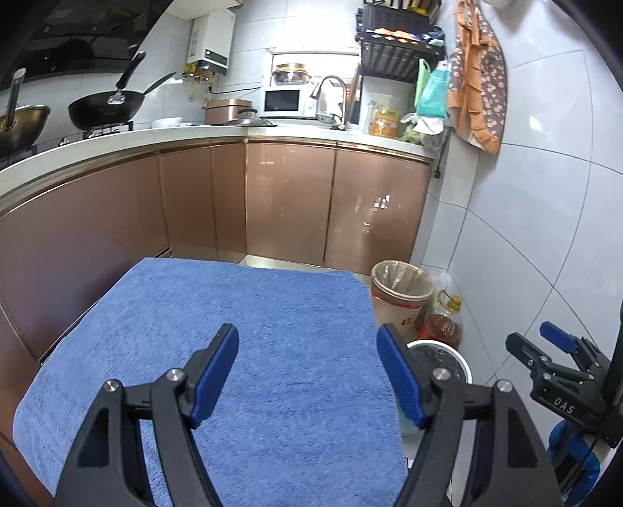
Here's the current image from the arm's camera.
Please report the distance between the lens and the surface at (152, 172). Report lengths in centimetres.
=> about 54.3 centimetres
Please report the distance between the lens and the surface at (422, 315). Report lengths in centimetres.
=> about 93.3 centimetres
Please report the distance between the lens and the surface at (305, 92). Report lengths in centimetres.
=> about 130.5 centimetres
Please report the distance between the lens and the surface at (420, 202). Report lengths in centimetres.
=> about 103.8 centimetres
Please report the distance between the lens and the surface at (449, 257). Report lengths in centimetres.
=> about 95.0 centimetres
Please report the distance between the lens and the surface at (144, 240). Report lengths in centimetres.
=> about 57.3 centimetres
